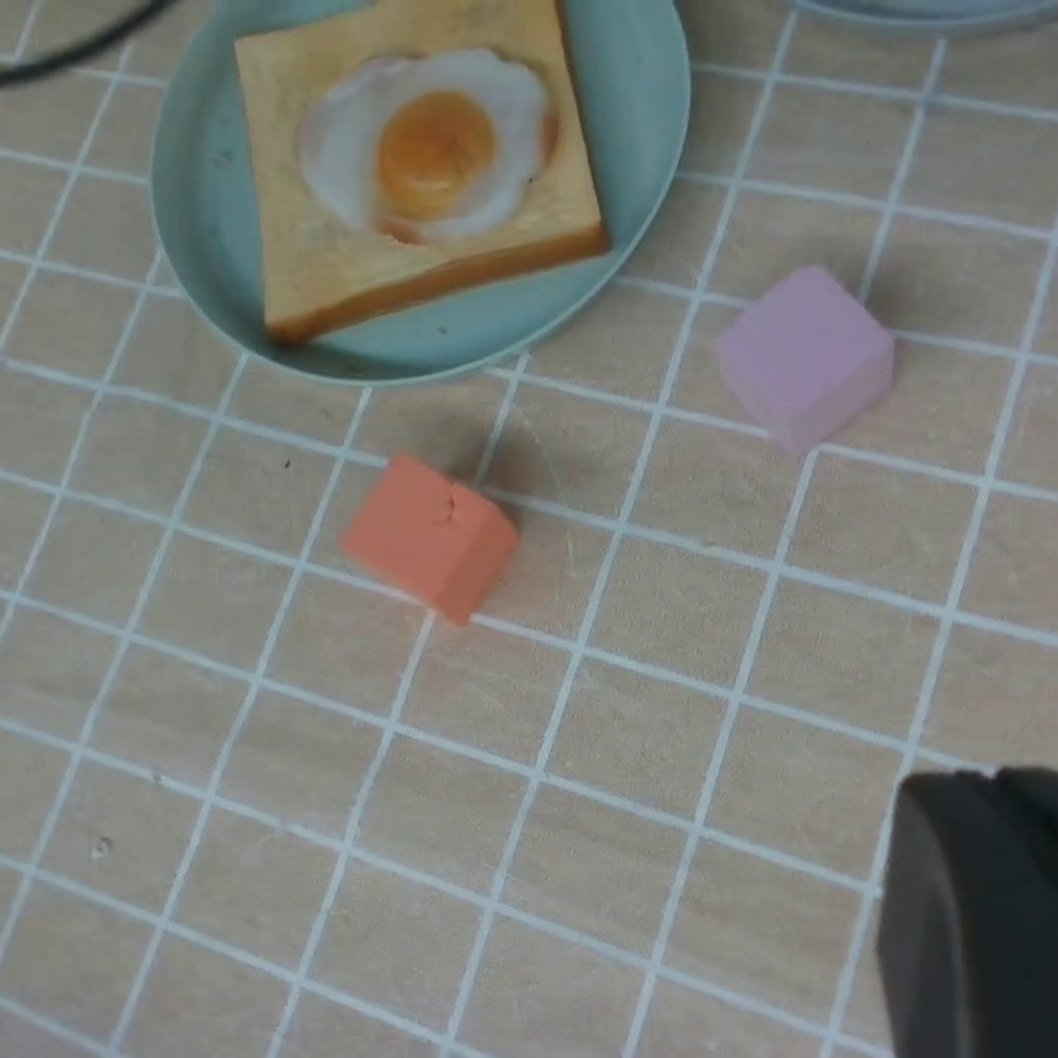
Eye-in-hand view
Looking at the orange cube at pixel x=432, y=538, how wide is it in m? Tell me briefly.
Approximately 0.047 m.
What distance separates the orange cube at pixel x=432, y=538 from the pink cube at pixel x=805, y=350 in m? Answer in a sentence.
They're about 0.118 m apart.
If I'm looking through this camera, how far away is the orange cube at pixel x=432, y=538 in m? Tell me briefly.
0.387 m.
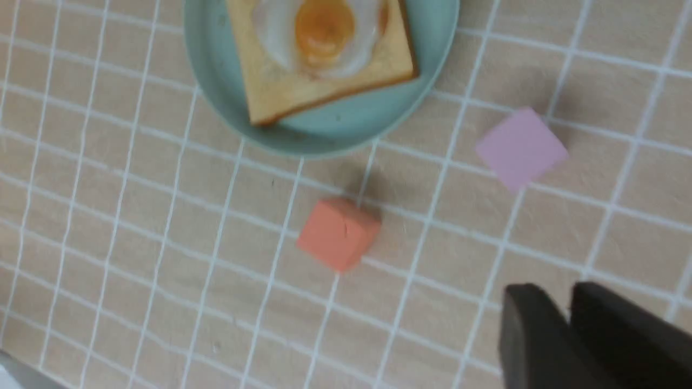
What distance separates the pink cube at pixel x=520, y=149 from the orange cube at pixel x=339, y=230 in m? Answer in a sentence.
They're about 0.114 m apart.
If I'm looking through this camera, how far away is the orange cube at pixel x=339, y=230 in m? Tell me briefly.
0.300 m.
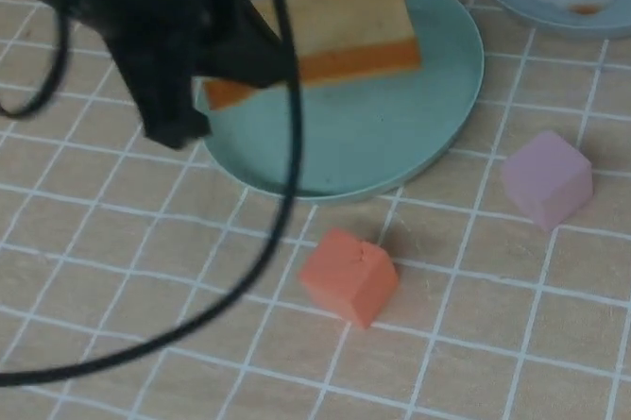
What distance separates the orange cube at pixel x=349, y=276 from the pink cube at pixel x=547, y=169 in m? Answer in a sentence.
They're about 0.119 m apart.
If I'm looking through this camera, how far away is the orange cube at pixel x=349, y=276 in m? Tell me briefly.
0.445 m.
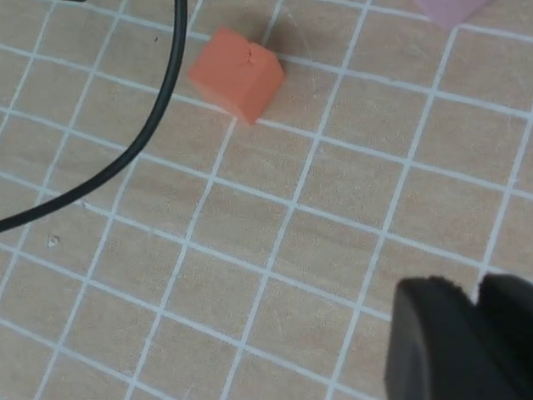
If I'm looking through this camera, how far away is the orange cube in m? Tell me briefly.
0.410 m.
